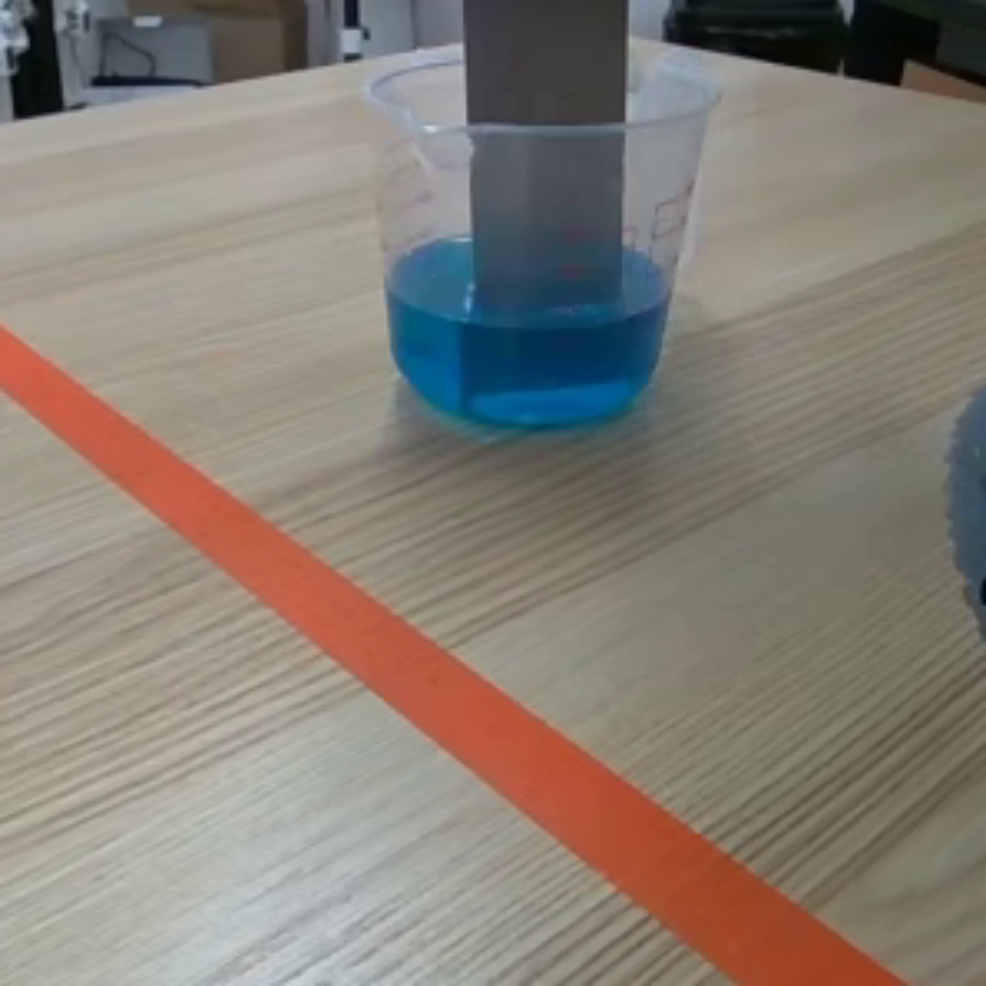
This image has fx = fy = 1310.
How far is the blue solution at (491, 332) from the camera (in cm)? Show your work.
True size ≈ 7.4 cm
Opposite edges: (391, 325), (658, 346)
Size in pixels = √((658 - 391)² + (346 - 325)²) = 268 px
Distance from the camera = focal length × true size / size in pixels = 1310 × 7.4 / 268 = 36.2 cm
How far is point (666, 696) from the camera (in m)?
0.261
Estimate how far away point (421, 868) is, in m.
0.222
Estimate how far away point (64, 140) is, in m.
0.660
